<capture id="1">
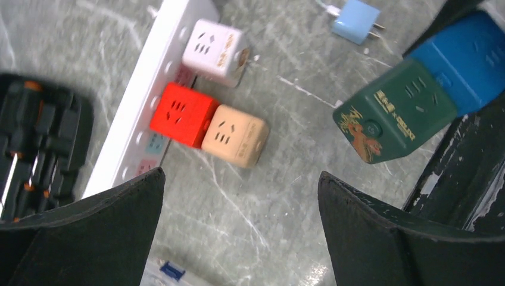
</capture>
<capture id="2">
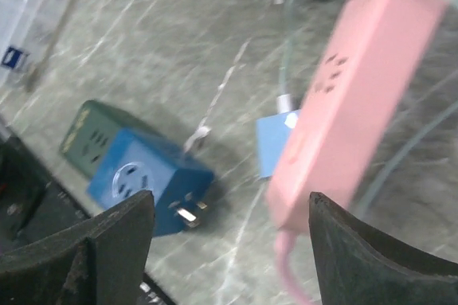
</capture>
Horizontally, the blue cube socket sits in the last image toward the left.
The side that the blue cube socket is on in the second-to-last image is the right.
